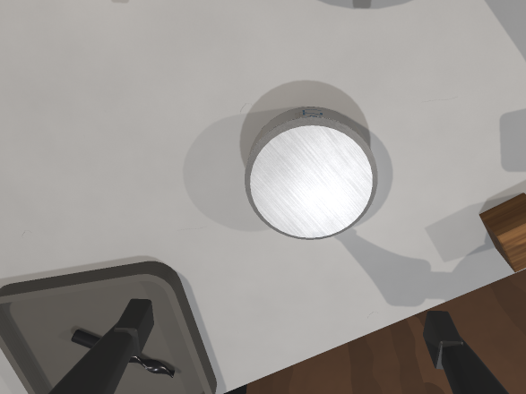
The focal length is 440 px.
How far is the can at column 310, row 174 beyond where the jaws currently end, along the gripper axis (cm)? 13.3cm along the approach axis.
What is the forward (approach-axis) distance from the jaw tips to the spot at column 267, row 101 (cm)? Around 16.7cm to go.
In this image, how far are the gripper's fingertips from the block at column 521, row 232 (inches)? It measures 8.1in.
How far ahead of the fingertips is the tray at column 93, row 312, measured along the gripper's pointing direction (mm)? Around 165mm forward.
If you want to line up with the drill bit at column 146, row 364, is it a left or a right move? It's left for the drill bit at column 146, row 364.
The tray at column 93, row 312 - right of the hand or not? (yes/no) No
